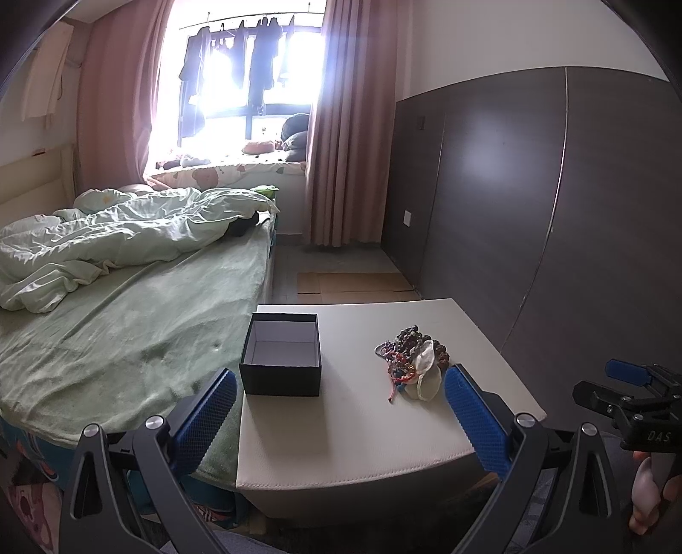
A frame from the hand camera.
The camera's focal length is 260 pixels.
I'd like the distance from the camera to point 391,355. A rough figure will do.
The camera sees point 391,355 at a depth of 0.41 m.
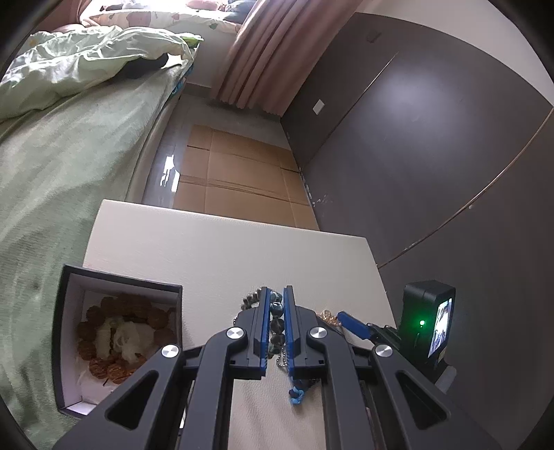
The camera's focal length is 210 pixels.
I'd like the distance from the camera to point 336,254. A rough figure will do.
The camera sees point 336,254 at a depth of 0.34 m.
